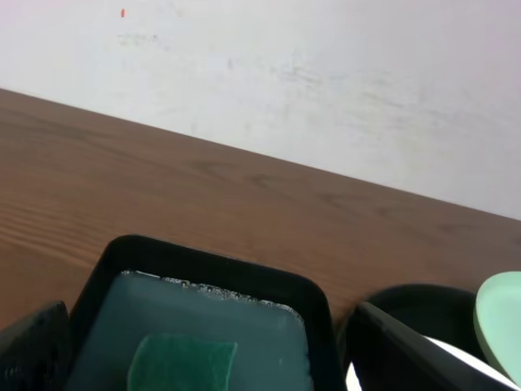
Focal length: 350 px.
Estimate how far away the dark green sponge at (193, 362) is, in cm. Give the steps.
Actual size: about 6.6 cm
Edges: (131, 362), (231, 362)
Size in the image = 231 - 131 = 100 px
Distance from the camera = focal length * actual size / size in the image = 350 * 6.6 / 100 = 23.1 cm
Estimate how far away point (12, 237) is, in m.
0.324
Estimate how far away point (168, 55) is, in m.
0.541
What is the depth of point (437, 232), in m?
0.526
